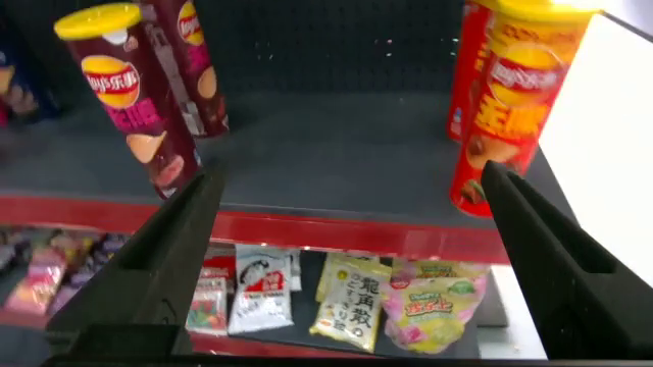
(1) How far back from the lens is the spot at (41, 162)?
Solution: I'd estimate 52.2 cm.
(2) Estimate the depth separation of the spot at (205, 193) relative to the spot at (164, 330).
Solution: About 4.5 cm.
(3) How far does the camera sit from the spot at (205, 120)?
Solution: Roughly 49.1 cm.
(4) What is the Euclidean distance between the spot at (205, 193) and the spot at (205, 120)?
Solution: That's roughly 41.6 cm.
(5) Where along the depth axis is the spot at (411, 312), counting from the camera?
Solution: It's about 59.6 cm away.
